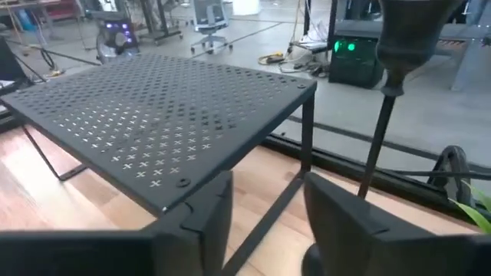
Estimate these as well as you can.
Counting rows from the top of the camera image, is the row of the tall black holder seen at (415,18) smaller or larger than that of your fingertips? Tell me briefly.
The row number is smaller for the tall black holder seen at (415,18).
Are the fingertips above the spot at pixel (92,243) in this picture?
Yes.
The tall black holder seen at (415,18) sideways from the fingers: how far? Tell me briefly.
Should be 6.0 cm to the right.
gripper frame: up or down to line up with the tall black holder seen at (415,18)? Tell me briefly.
The gripper should go up.
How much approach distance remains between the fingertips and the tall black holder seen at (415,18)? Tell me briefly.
It's 1.8 cm.
